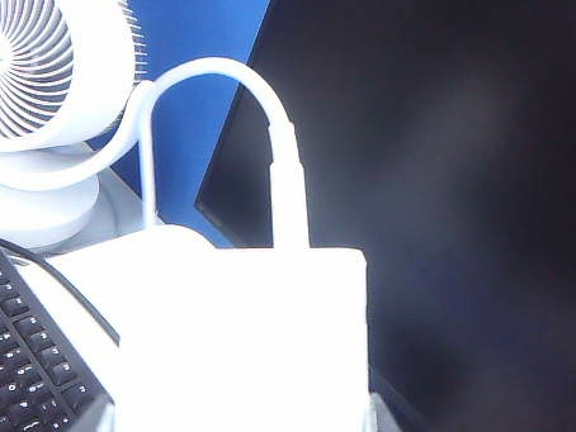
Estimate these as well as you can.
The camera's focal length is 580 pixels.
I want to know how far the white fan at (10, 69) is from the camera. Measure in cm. 56.5
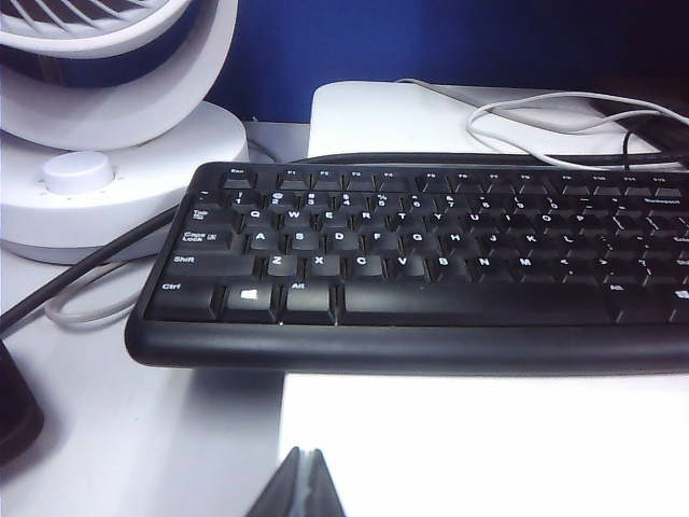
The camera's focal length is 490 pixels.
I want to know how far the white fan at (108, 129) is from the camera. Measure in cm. 33.4
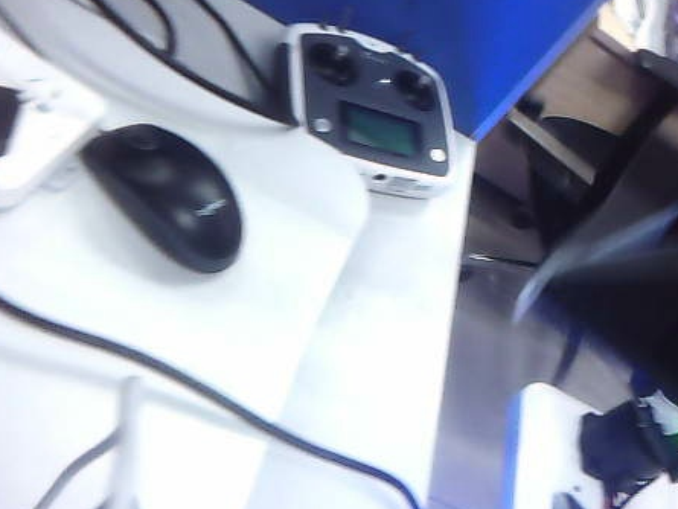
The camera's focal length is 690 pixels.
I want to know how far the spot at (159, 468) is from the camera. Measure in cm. 36.6
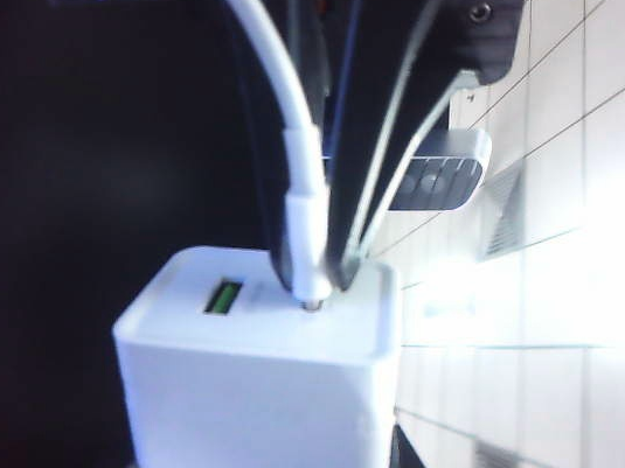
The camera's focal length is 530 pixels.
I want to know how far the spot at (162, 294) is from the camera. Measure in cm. 8.8
